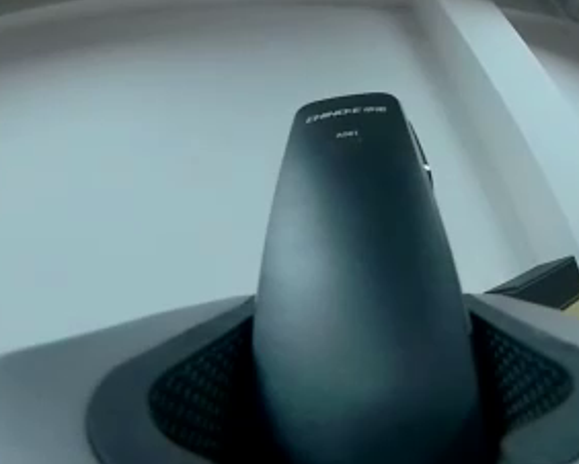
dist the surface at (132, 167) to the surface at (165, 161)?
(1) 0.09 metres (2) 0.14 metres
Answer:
(2)
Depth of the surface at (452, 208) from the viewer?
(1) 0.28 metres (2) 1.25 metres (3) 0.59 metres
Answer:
(2)
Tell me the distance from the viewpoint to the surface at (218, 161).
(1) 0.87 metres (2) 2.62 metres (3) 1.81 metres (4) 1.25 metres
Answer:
(4)
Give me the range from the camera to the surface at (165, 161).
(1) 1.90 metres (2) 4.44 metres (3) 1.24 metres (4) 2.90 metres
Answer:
(3)
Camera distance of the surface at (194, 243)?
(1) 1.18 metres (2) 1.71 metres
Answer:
(1)
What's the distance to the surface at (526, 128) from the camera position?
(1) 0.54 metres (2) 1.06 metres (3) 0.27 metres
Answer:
(2)
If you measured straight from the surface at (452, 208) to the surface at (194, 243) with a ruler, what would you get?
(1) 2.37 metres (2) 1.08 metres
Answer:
(2)
